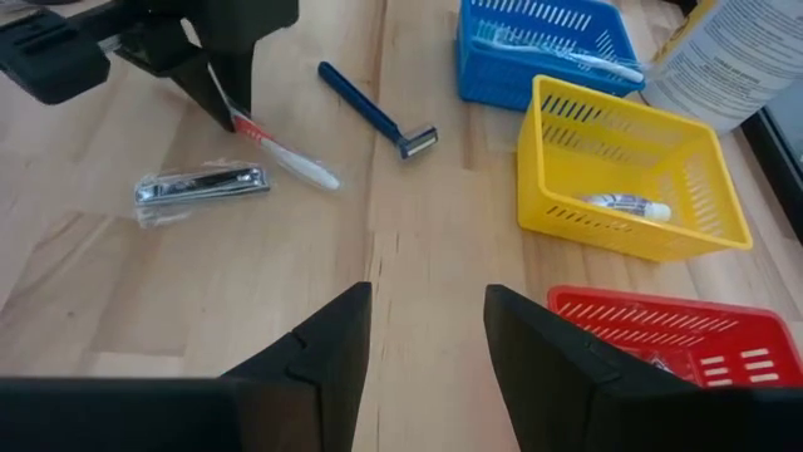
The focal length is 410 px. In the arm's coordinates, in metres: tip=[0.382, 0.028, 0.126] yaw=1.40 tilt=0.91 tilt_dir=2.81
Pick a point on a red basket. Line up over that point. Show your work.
Red basket: pixel (679, 329)
Spot straight below the gripper: (367, 387)
Gap right in the image ≈ 0.190 m
Gap up in the image ≈ 0.036 m
Image right, in the arm's axes = (cos(yaw), sin(yaw)) = (cos(1.40), sin(1.40)) = (0.170, 0.985)
Image up, in the arm's axes = (-sin(yaw), cos(yaw)) = (-0.985, 0.170)
Move = gap right × image right + gap up × image up = 0.190 × (0.170, 0.985) + 0.036 × (-0.985, 0.170) = (-0.003, 0.193) m
Goal = tip + move = (0.382, 0.028) + (-0.003, 0.193) = (0.379, 0.221) m
Distance to move = √((-0.003)² + 0.193²) = 0.193 m
Lined up already (within 0.02 m)? 0.193 ≥ 0.02, so no
